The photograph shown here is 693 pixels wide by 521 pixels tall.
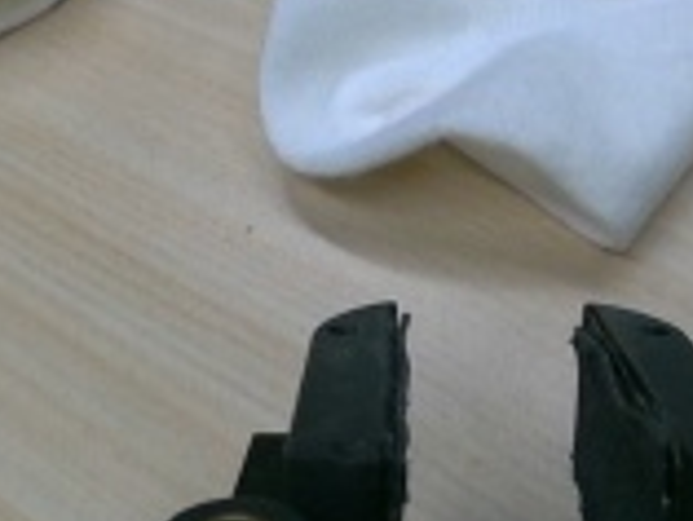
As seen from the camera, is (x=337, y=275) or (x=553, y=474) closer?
(x=553, y=474)

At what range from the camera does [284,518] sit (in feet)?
0.232

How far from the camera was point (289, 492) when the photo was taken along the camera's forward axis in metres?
0.074

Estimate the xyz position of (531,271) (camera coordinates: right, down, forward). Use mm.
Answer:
(29, 2, 147)

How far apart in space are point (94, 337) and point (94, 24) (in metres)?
0.071

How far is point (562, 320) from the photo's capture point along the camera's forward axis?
0.142m

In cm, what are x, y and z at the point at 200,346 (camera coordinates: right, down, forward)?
(-2.2, 1.4, 15.0)

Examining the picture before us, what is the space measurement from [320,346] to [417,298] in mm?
58

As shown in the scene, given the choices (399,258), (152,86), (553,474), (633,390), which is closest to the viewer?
(633,390)

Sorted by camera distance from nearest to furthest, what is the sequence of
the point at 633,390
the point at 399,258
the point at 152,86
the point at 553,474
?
the point at 633,390, the point at 553,474, the point at 399,258, the point at 152,86

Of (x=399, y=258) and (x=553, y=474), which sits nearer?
(x=553, y=474)

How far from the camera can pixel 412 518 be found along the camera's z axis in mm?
129

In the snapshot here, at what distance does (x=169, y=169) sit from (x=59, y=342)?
0.118ft

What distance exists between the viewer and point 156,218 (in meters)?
0.165

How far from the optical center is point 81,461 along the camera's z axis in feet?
0.467

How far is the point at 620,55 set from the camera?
0.148 meters

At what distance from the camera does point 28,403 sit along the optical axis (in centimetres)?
14.9

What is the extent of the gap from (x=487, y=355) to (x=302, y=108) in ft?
0.167

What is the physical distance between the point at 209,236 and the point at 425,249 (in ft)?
0.119

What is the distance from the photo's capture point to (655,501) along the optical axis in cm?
7.3

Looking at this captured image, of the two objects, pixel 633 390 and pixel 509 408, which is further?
pixel 509 408

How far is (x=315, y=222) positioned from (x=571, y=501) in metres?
0.062

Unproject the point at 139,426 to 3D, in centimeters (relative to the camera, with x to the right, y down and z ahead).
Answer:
(-3.1, 2.5, 14.4)
